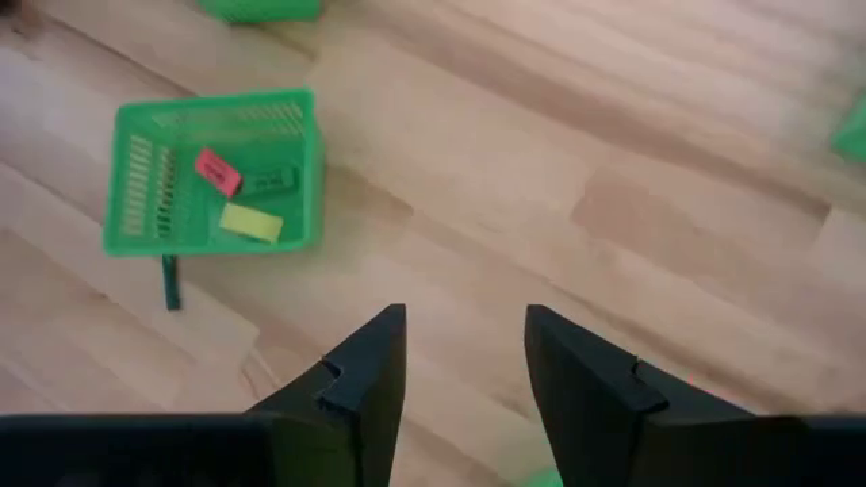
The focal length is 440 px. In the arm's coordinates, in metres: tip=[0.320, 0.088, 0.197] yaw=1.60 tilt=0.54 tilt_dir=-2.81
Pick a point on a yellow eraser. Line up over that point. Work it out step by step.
Yellow eraser: pixel (245, 221)
Going straight down, the gripper lands at: (493, 316)
Offset right in the image ≈ -0.191 m
Offset up in the image ≈ 0.074 m
Image right, in the arm's axes = (cos(yaw), sin(yaw)) = (cos(1.60), sin(1.60)) = (-0.029, 1.000)
Image up, in the arm's axes = (-sin(yaw), cos(yaw)) = (-1.000, -0.029)
Move = offset right × image right + offset up × image up = -0.191 × (-0.029, 1.000) + 0.074 × (-1.000, -0.029) = (-0.068, -0.193) m
Goal = tip + move = (0.320, 0.088) + (-0.068, -0.193) = (0.252, -0.105) m
Length of the move = √((-0.068)² + (-0.193)²) = 0.205 m
Lined up already (within 0.02 m)? 0.205 ≥ 0.02, so no
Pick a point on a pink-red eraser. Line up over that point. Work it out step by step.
Pink-red eraser: pixel (214, 169)
Going straight down, the gripper lands at: (493, 316)
Offset right in the image ≈ -0.220 m
Offset up in the image ≈ 0.116 m
Image right, in the arm's axes = (cos(yaw), sin(yaw)) = (cos(1.60), sin(1.60)) = (-0.029, 1.000)
Image up, in the arm's axes = (-sin(yaw), cos(yaw)) = (-1.000, -0.029)
Move = offset right × image right + offset up × image up = -0.220 × (-0.029, 1.000) + 0.116 × (-1.000, -0.029) = (-0.110, -0.223) m
Goal = tip + move = (0.320, 0.088) + (-0.110, -0.223) = (0.210, -0.135) m
Length of the move = √((-0.110)² + (-0.223)²) = 0.249 m
Lined up already (within 0.02 m)? 0.249 ≥ 0.02, so no
